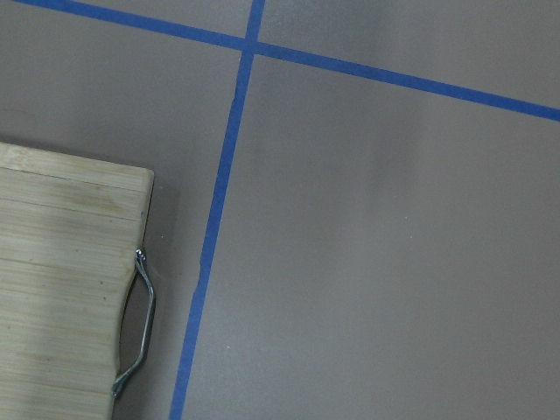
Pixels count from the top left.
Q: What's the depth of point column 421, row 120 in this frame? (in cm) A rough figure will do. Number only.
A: 34
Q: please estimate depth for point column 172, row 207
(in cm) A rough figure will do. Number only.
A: 33
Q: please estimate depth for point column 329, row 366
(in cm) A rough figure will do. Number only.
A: 34
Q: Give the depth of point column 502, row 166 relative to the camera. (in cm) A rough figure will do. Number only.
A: 35
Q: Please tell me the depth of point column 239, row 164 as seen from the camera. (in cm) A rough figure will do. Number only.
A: 33
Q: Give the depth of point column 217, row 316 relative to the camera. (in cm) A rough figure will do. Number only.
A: 33
